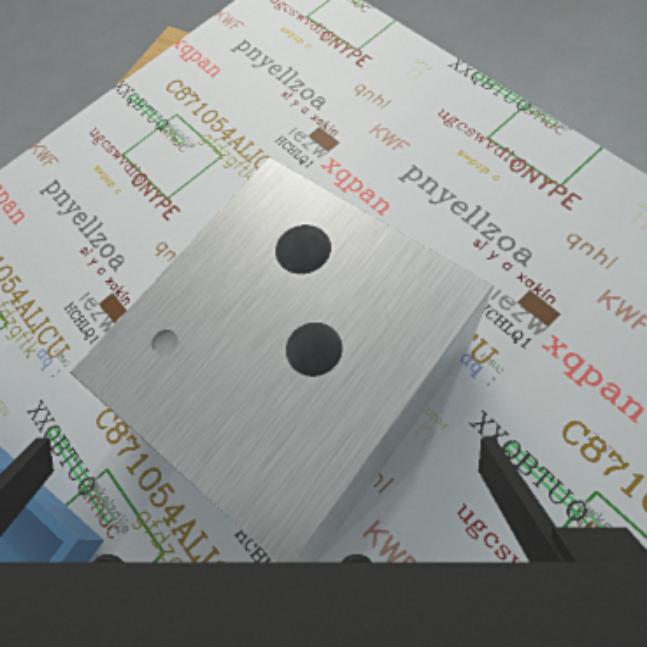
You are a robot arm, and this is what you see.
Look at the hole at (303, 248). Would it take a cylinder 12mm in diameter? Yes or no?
yes
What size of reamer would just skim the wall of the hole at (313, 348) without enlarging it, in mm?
approximately 24mm
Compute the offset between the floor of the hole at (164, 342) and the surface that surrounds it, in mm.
approximately 3mm
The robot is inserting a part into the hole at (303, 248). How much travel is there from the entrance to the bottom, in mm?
approximately 37mm
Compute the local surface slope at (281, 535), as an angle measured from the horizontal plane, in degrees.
approximately 0 deg
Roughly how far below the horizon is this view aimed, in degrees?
approximately 67 deg
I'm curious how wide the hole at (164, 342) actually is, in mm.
approximately 12mm
